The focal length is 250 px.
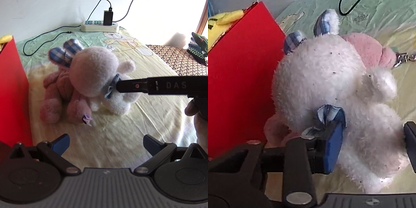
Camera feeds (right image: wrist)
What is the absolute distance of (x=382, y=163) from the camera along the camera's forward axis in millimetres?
128

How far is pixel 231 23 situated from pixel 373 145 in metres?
0.23

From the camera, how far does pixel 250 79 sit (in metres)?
0.30

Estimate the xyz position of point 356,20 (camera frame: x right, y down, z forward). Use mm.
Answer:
(73, -142, 399)

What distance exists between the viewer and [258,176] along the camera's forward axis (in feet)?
0.26

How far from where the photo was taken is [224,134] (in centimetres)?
27.0

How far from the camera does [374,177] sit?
6.03 inches

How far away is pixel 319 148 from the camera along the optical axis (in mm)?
100

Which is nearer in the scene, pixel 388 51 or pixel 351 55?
pixel 351 55

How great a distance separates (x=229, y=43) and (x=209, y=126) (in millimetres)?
97

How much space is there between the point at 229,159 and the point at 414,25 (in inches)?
11.17

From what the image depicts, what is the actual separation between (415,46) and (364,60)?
7.5cm

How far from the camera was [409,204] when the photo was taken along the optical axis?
0.06 meters

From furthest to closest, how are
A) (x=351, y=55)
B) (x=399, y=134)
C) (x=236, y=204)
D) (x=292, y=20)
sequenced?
(x=292, y=20) → (x=351, y=55) → (x=399, y=134) → (x=236, y=204)

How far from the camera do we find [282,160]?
95 mm

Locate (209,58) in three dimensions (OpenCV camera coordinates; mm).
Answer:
(-116, -45, 256)

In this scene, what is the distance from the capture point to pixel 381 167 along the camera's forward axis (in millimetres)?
131

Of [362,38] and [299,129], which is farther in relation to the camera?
[362,38]

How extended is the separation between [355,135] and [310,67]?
46 mm

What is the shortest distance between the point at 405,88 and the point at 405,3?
0.607 ft

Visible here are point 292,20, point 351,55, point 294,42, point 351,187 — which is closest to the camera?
point 351,55

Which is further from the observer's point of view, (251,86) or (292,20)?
(292,20)

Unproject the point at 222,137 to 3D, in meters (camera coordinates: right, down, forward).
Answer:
(-0.102, 0.039, 0.269)
